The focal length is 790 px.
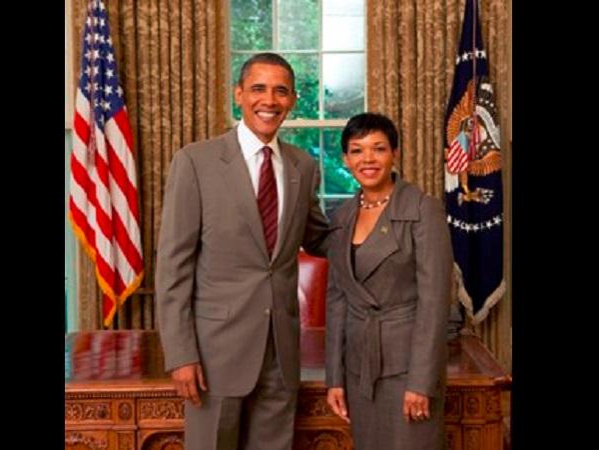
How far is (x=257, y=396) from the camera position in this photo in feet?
6.68

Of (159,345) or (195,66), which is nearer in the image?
(159,345)

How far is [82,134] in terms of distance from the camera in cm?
417

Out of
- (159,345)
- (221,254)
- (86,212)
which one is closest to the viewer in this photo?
(221,254)

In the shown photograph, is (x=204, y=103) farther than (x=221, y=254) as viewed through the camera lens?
Yes

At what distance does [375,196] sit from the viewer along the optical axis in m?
2.14

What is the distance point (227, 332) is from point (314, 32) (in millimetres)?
3141

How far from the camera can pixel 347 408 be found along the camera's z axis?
212 cm

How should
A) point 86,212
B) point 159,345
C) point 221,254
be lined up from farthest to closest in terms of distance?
point 86,212 → point 159,345 → point 221,254

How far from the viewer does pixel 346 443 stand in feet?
7.61

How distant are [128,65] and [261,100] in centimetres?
259

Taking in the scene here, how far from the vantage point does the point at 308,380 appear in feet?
7.60

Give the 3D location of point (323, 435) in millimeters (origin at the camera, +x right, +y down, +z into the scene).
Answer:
(72, 619, 2320)

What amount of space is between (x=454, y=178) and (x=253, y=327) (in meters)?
2.58

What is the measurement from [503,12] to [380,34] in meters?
0.69

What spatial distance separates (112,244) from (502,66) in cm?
236

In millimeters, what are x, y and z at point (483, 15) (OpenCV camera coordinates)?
(1032, -1172, 4427)

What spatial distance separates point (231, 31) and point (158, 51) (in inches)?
21.2

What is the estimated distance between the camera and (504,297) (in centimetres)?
453

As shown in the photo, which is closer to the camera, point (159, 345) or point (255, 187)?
point (255, 187)

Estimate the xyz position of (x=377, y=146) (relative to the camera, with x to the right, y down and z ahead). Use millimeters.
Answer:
(206, -206, 2074)

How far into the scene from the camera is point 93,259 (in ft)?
13.8

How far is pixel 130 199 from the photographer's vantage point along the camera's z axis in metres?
4.27
